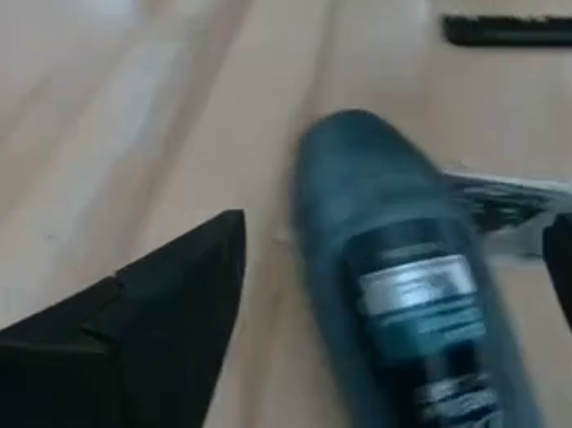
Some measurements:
Suppose the picture is shown in a mirror. Does the bottle at (397, 268) then appear on the left? Yes.
Between the bottle at (397, 268) and the black tube at (561, 31), which would min() with key set to pixel x return, the bottle at (397, 268) or the black tube at (561, 31)? The bottle.
Suppose a sound pulse were emitted from the camera. Which would it hit later, the bottle at (397, 268) or the black tube at (561, 31)? The black tube.
